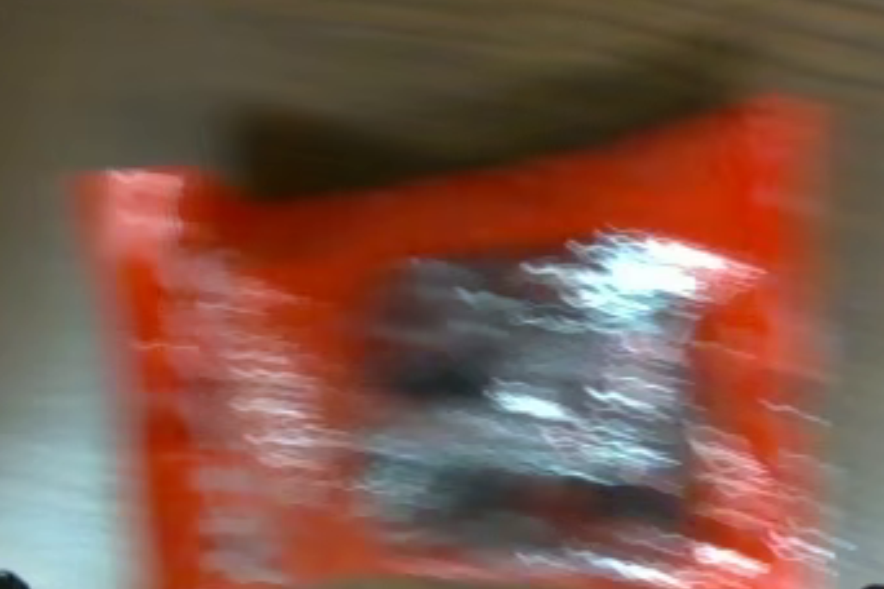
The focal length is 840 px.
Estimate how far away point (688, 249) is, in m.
0.163
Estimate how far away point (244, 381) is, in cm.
19.4
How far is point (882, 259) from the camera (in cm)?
17.7
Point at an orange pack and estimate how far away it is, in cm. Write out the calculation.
Pixel: (474, 370)
Edges: (122, 363), (817, 354)
Size in pixels = sqrt((817 - 122)^2 + (363 - 354)^2) = 695 px
Actual size: about 16.2 cm
Distance from the camera = focal length * actual size / size in pixels = 840 * 16.2 / 695 = 19.6 cm
